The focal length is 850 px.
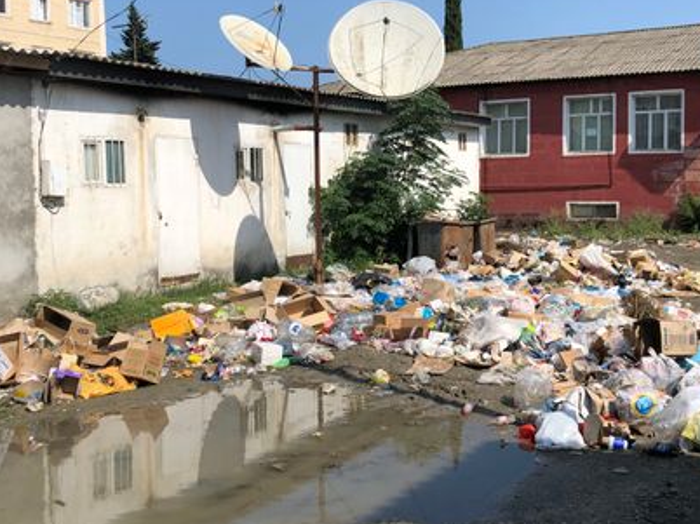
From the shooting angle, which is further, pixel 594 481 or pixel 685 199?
pixel 685 199

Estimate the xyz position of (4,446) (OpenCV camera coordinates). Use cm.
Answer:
(-255, 136, 641)

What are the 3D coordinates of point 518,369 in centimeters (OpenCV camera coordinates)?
(160, 102, 805)

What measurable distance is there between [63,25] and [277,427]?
35.4 m

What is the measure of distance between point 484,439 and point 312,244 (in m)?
8.35

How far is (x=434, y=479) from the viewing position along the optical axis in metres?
5.54

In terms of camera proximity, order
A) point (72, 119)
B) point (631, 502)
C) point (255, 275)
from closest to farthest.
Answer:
point (631, 502) < point (72, 119) < point (255, 275)

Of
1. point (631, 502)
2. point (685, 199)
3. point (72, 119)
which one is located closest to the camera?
point (631, 502)

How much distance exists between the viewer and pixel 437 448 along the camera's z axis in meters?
6.25

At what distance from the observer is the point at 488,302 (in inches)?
404

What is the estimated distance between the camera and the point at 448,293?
10.7 m

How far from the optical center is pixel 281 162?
1391 centimetres

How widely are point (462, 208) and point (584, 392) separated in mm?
10124

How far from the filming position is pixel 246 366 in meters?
8.74

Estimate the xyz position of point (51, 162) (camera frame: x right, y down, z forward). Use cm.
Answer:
(-349, -116, 1008)

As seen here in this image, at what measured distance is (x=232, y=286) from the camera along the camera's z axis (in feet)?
40.9

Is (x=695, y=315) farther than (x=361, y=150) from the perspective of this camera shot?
No

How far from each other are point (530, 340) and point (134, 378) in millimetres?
3905

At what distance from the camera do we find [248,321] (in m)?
9.89

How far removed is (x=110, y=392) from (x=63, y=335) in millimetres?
1496

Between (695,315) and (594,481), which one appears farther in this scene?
(695,315)

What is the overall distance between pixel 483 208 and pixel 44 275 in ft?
30.4

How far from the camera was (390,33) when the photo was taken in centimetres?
1320
